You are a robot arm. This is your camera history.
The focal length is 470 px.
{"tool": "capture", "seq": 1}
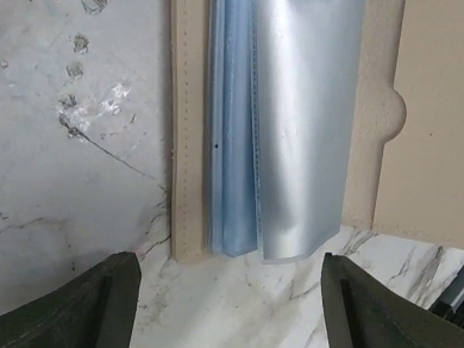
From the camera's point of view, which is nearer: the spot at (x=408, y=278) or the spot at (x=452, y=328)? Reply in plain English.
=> Comparing how far the spot at (x=408, y=278) and the spot at (x=452, y=328) are from the camera, the nearer is the spot at (x=452, y=328).
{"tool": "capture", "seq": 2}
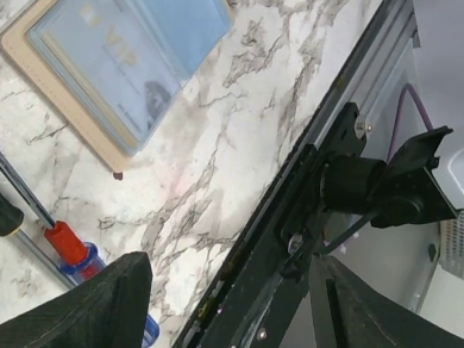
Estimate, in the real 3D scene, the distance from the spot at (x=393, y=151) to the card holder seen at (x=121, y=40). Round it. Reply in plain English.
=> The real-world distance between the spot at (x=393, y=151) and the card holder seen at (x=121, y=40) is approximately 49 centimeters.
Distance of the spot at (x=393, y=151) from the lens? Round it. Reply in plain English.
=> The camera's distance to the spot at (x=393, y=151) comes out to 67 centimeters.
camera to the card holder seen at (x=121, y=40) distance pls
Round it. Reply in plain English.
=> The card holder seen at (x=121, y=40) appears at a camera distance of 29 centimeters.
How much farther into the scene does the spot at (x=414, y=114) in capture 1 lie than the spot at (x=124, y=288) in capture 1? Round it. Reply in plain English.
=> The extra depth of the spot at (x=414, y=114) in capture 1 over the spot at (x=124, y=288) in capture 1 is 5 centimeters.
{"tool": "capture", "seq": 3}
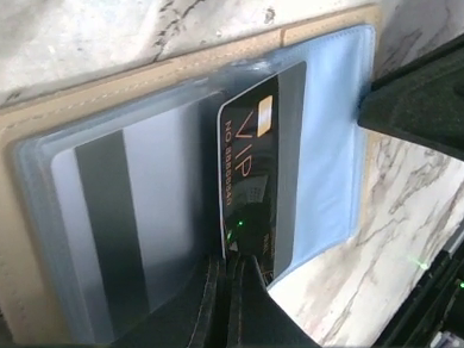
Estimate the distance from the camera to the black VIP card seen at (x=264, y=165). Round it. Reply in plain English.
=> The black VIP card seen at (x=264, y=165) sits 15 centimeters from the camera.
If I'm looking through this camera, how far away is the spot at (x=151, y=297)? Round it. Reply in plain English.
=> As far as I can tell, the spot at (x=151, y=297) is 13 centimeters from the camera.
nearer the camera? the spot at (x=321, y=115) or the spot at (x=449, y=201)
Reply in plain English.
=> Between the spot at (x=321, y=115) and the spot at (x=449, y=201), the one closer to the camera is the spot at (x=321, y=115).
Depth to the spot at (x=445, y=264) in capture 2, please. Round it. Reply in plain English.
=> Measured from the camera, the spot at (x=445, y=264) in capture 2 is 98 centimeters away.
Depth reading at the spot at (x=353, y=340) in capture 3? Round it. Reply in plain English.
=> The range from the camera to the spot at (x=353, y=340) in capture 3 is 30 centimeters.
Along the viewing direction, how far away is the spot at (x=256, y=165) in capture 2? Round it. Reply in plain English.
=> As far as I can tell, the spot at (x=256, y=165) in capture 2 is 43 centimeters from the camera.
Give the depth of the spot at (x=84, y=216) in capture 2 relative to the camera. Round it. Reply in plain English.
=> From the lens, the spot at (x=84, y=216) in capture 2 is about 29 centimeters away.
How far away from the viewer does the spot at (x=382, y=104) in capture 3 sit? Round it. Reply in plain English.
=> In camera coordinates, the spot at (x=382, y=104) in capture 3 has a depth of 18 centimeters.
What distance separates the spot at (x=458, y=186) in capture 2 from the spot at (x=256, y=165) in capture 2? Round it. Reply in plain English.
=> A straight line from the spot at (x=458, y=186) in capture 2 to the spot at (x=256, y=165) in capture 2 would be 18 centimeters long.
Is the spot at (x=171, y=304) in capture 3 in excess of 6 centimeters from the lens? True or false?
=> True
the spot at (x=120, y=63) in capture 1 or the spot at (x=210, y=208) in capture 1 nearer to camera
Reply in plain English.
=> The nearer to the camera, of the spot at (x=120, y=63) in capture 1 and the spot at (x=210, y=208) in capture 1, is the spot at (x=120, y=63) in capture 1.
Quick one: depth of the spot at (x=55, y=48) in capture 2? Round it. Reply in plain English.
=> Seen from the camera, the spot at (x=55, y=48) in capture 2 lies at a depth of 26 centimeters.
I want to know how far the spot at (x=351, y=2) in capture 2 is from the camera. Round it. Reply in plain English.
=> Looking through the camera, the spot at (x=351, y=2) in capture 2 is about 53 centimeters away.
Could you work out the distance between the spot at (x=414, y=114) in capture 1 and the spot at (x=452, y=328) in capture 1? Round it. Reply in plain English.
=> The vector from the spot at (x=414, y=114) in capture 1 to the spot at (x=452, y=328) in capture 1 has a length of 12 centimeters.
